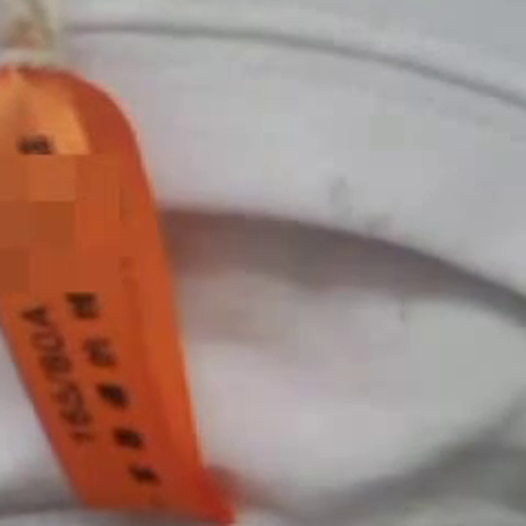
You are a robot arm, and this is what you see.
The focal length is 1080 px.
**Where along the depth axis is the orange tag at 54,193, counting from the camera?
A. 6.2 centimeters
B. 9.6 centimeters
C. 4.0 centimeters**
B.

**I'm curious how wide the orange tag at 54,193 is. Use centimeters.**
1.6 centimeters

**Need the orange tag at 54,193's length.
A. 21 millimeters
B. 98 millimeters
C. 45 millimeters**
C.

